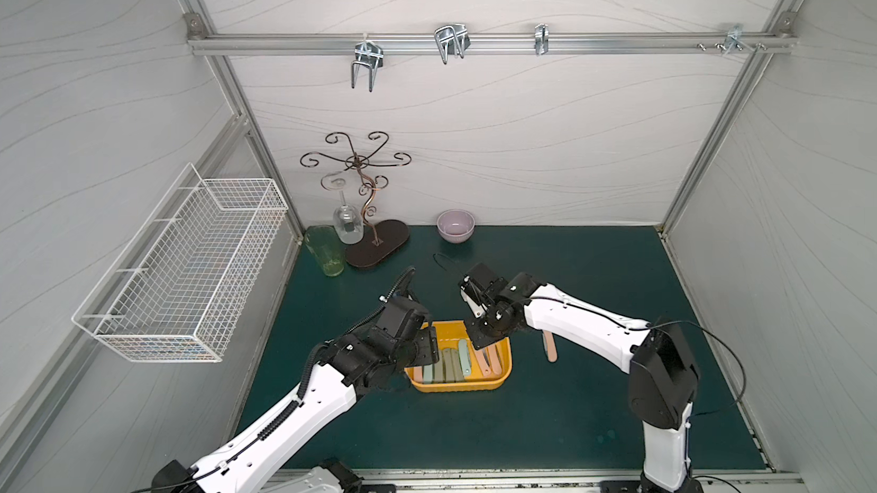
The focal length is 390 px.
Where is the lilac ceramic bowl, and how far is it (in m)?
(454, 227), 1.208 m
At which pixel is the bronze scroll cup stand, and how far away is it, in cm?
(379, 244), 117.9 cm
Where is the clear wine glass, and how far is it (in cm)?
(353, 231), 94.3 cm
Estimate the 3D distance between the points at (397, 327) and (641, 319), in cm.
34.9
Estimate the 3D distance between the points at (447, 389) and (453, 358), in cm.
7.7
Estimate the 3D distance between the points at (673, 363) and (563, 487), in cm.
41.2
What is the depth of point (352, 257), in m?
1.140
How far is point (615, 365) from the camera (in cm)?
54.3
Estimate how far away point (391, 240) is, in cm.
119.1
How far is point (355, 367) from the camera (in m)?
0.519
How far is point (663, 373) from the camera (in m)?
0.491
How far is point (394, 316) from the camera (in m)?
0.585
